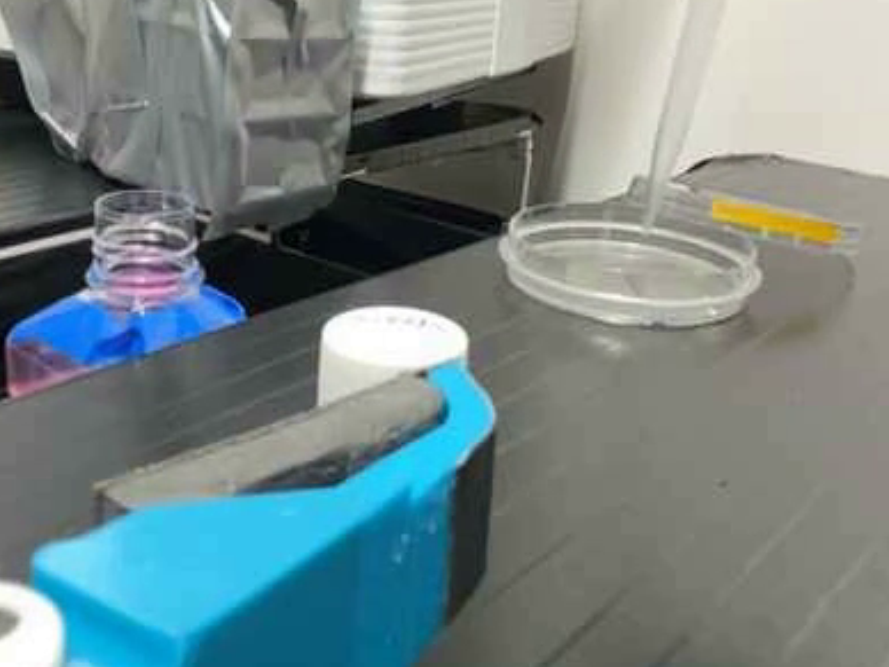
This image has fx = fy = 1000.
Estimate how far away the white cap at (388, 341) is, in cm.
27.5
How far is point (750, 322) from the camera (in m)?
0.357
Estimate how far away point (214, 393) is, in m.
0.283
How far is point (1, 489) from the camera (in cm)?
23.1
